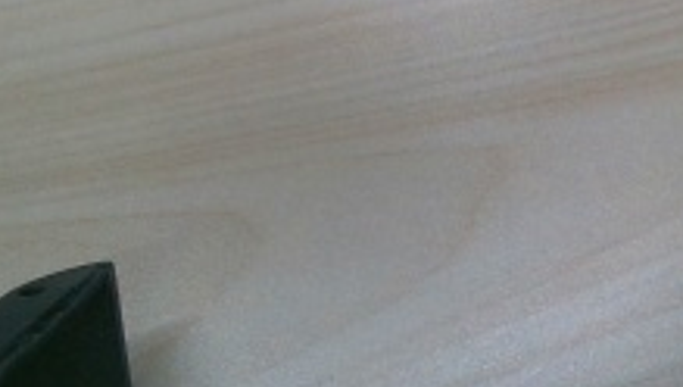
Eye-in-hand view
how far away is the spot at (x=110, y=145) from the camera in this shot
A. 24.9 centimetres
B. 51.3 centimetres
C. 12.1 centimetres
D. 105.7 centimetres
C. 12.1 centimetres
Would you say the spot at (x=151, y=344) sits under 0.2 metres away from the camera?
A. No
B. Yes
B. Yes
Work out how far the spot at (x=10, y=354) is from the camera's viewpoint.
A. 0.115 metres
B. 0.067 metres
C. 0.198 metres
B. 0.067 metres
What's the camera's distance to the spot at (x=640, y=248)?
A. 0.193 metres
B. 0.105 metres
B. 0.105 metres
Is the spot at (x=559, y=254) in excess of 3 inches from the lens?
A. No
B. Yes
B. Yes
